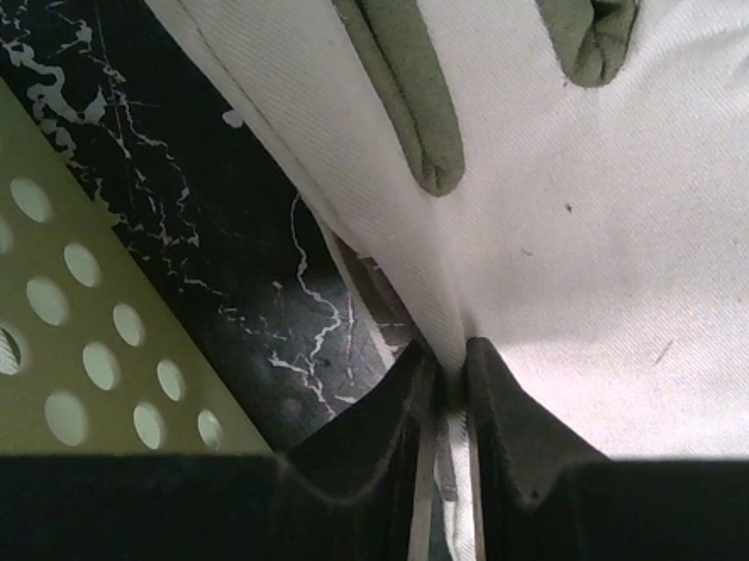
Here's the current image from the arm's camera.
Q: To push the glove at (654,121) off the farther of the photo's left and right edges, which side of it do I poke, right or left?
A: right
Q: To move the pale green perforated basket at (58,355) away from the middle of the image, do I slide it left or right?
A: left
